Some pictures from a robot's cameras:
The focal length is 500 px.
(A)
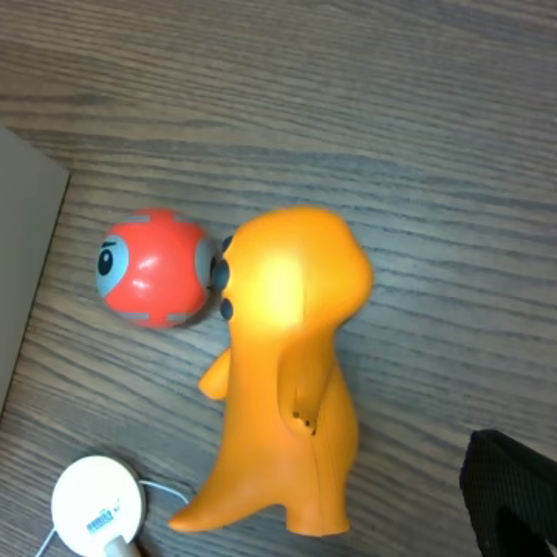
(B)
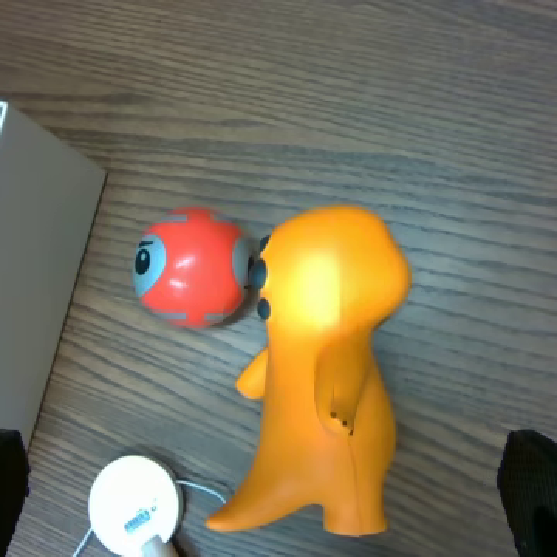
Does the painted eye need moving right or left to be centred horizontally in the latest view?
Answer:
right
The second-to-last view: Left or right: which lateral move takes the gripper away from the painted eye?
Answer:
right
